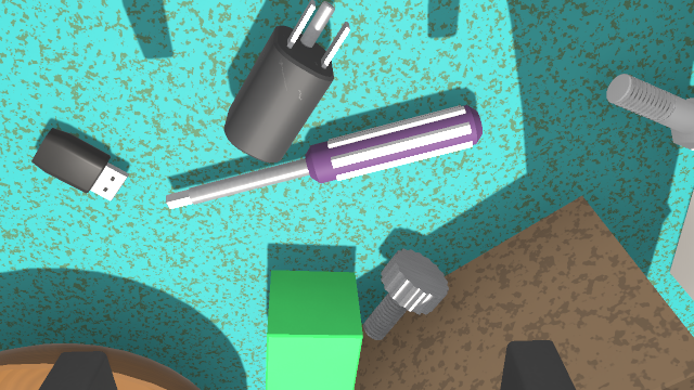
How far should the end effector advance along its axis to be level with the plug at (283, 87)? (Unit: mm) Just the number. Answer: 78
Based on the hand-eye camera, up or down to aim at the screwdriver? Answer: up
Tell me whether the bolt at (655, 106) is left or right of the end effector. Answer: right
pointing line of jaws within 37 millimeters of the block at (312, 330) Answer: no
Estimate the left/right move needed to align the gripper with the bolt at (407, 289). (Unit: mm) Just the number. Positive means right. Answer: 35
